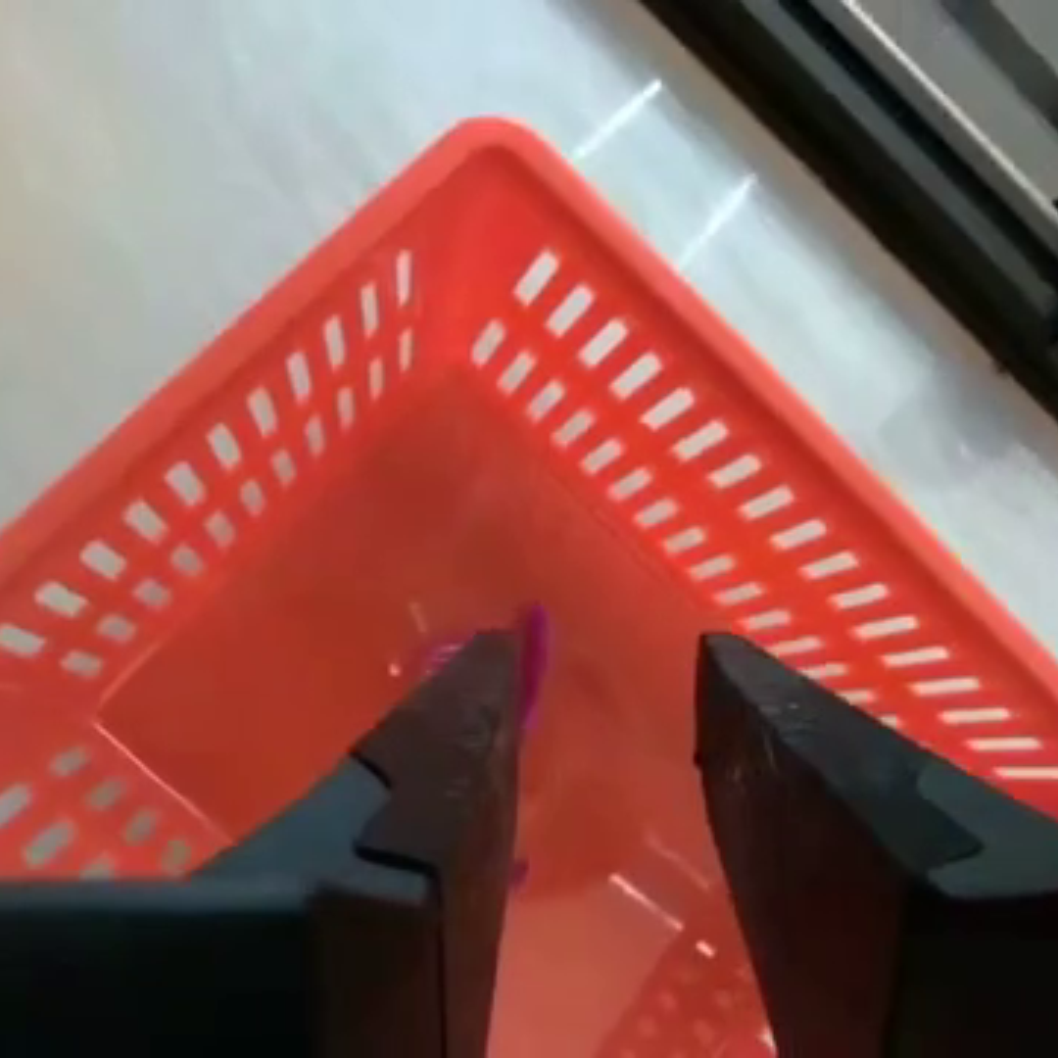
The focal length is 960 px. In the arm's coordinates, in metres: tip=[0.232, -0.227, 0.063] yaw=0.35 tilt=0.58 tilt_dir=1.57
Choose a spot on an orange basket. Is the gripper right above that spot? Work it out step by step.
Orange basket: at (192, 589)
Going straight down, the gripper lands at: (514, 696)
Offset right in the picture ~ -0.056 m
Offset up in the picture ~ 0.016 m
Picture right, in the arm's axes = (cos(yaw), sin(yaw)) = (cos(0.35), sin(0.35)) = (0.939, 0.343)
Picture up, in the arm's axes = (-sin(yaw), cos(yaw)) = (-0.343, 0.939)
Move = offset right * picture right + offset up * picture up = -0.056 * (0.939, 0.343) + 0.016 * (-0.343, 0.939) = (-0.058, -0.004) m
New position = tip + move = (0.232, -0.227) + (-0.058, -0.004) = (0.174, -0.231) m
Distance to move = sqrt((-0.058)**2 + (-0.004)**2) = 0.058 m
Lined up (within 0.02 m)? 0.058 >= 0.02, so no
